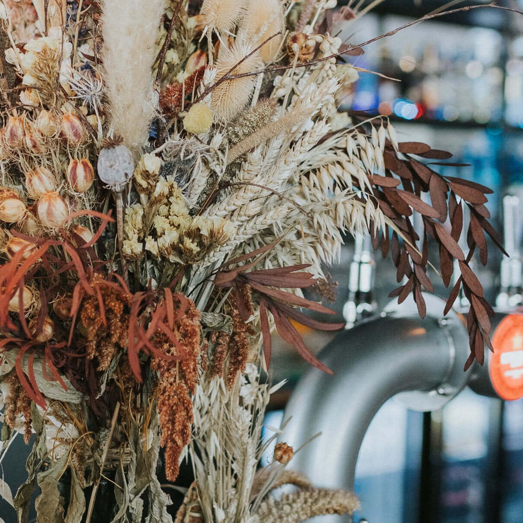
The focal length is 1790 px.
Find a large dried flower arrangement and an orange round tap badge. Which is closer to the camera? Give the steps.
Large dried flower arrangement: at (122, 131), depth ≈ 134.5 cm
Orange round tap badge: at (516, 356), depth ≈ 178.5 cm
Depths: 134.5 < 178.5
Answer: large dried flower arrangement
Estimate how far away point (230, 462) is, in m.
1.496
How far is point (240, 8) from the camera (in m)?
1.366
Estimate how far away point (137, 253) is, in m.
1.350
